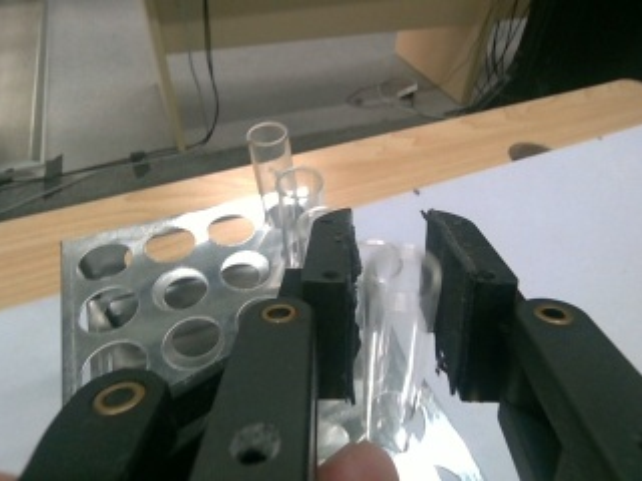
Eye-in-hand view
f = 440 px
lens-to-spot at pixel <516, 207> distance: 0.305 m
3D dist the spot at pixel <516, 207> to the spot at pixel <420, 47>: 1.901 m
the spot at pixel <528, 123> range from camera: 0.432 m
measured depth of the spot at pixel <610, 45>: 1.147 m
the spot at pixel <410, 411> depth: 0.107 m
